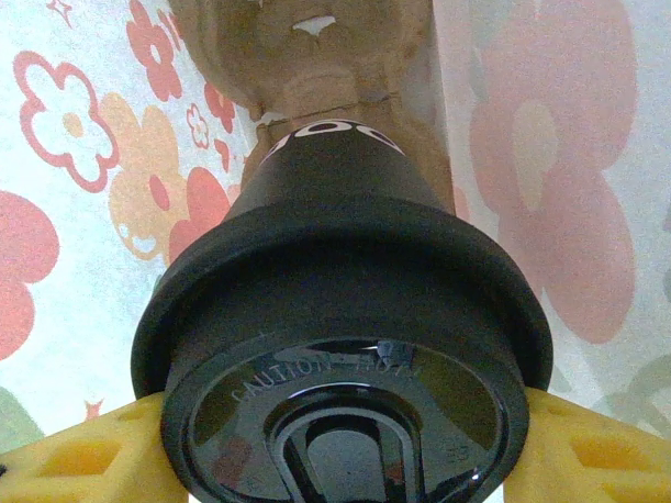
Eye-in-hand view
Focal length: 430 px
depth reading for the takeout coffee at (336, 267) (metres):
0.07
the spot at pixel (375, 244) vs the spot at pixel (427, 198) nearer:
spot at pixel (375, 244)
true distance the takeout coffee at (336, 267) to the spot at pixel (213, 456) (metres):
0.04
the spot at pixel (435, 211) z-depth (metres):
0.07
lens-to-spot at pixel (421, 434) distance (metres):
0.08
